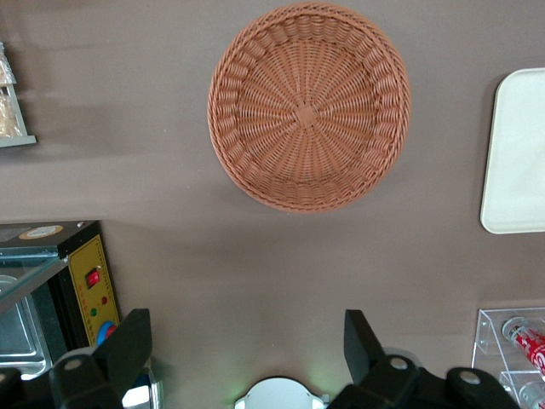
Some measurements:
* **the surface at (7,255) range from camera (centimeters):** 48.1
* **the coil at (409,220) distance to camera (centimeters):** not in frame
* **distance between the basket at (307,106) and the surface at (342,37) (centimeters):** 10.6
